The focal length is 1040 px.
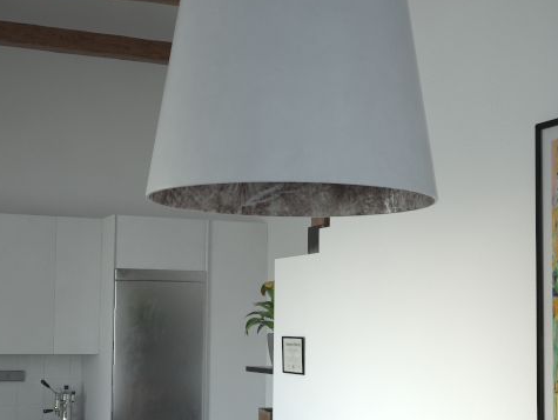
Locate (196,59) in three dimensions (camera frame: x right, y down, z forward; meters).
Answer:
(-0.18, -0.33, 2.32)

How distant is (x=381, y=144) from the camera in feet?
7.35

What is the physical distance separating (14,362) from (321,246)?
10.4 feet

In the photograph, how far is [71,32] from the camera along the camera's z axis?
7.09 metres

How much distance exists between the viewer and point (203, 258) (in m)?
6.96

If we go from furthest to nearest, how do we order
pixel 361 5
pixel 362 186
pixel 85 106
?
1. pixel 85 106
2. pixel 362 186
3. pixel 361 5

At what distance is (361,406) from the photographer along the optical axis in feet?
14.4

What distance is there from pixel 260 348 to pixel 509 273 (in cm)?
378

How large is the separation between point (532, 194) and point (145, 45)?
4.41m

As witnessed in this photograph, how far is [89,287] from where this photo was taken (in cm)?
694

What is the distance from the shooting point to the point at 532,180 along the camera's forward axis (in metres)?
3.39

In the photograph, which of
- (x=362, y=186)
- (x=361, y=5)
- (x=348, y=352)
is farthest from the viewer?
(x=348, y=352)

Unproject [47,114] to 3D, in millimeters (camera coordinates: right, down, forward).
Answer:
(-1625, -665, 7416)

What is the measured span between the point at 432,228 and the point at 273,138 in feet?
6.13

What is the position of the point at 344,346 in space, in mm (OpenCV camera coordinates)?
(291, 602, 4568)

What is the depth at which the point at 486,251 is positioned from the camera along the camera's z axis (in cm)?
360

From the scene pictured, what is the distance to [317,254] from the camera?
16.0 ft

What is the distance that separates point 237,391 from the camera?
6971 mm

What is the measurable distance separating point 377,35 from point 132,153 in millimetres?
5466

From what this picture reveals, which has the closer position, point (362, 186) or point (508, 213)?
point (362, 186)

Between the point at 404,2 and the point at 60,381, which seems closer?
the point at 404,2

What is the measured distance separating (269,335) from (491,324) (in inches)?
87.6

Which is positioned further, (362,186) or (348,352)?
(348,352)
